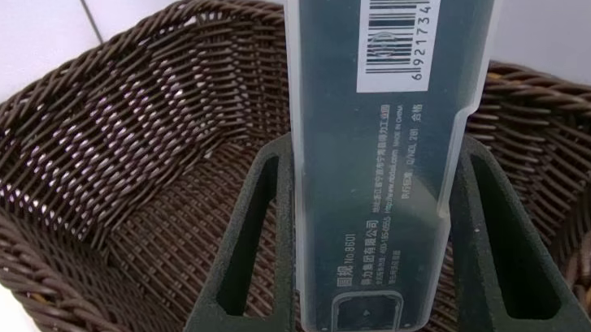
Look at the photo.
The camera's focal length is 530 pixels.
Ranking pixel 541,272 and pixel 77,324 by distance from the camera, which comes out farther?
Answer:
Pixel 77,324.
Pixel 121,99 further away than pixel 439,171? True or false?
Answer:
True.
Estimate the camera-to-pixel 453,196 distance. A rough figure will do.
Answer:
Approx. 10 cm.
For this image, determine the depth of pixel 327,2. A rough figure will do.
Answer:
Approx. 8 cm.
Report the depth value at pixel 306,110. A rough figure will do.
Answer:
Approx. 9 cm.
